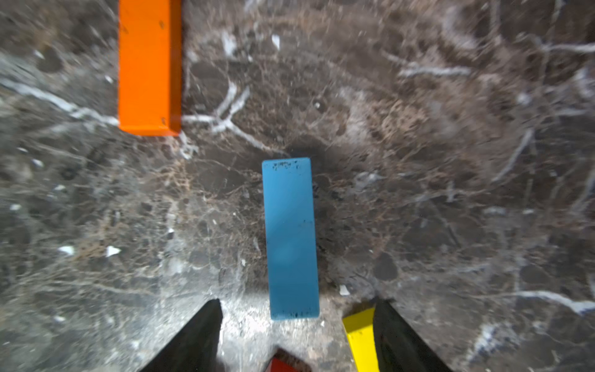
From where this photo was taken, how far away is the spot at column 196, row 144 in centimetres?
13.4
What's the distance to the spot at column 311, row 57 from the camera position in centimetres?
13.7
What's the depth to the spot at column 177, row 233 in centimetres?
13.3
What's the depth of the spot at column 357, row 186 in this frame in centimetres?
13.6
